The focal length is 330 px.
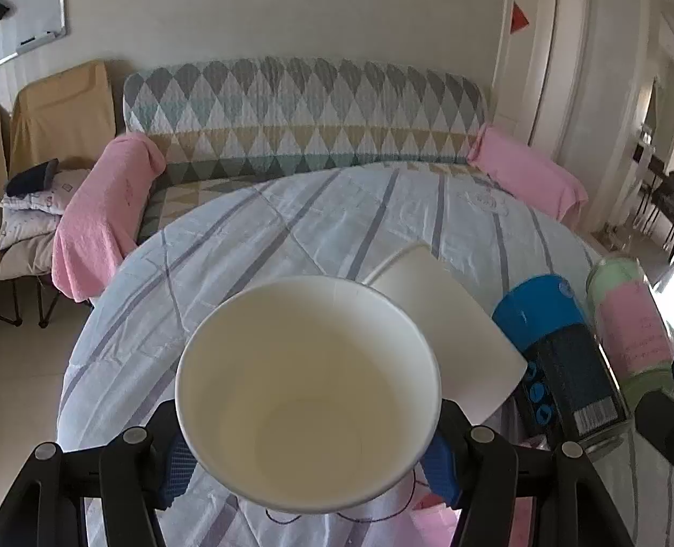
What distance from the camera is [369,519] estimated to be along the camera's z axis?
12.3cm

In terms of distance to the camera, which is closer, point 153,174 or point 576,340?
point 576,340

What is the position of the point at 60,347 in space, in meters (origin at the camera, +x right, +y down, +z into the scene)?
(-1.044, 0.279, 0.906)

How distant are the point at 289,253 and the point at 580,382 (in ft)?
0.731

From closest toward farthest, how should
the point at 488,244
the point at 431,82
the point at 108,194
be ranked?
1. the point at 488,244
2. the point at 108,194
3. the point at 431,82

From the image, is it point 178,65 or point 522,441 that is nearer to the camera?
point 522,441

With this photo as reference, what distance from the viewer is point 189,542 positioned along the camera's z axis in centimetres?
10.1

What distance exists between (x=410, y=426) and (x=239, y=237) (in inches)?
8.96

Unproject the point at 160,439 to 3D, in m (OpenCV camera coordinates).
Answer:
(-0.045, 0.043, 0.069)

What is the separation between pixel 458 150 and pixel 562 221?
599mm

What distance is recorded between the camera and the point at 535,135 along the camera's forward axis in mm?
2197

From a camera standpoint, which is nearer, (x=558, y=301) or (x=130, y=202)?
(x=558, y=301)

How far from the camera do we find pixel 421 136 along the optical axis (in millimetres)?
1352

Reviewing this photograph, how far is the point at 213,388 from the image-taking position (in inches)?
3.25

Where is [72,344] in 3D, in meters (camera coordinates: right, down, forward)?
(-0.988, 0.265, 0.930)

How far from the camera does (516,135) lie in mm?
2354

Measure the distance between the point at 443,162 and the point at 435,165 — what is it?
0.081m

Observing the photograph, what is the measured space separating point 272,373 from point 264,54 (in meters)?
1.407

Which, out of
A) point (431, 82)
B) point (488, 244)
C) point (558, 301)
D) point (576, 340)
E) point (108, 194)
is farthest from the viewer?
point (431, 82)

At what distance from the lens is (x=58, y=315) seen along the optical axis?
3.282 ft

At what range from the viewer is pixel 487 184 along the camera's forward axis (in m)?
1.315

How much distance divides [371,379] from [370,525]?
3.47 inches

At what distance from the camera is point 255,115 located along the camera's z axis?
42.74 inches
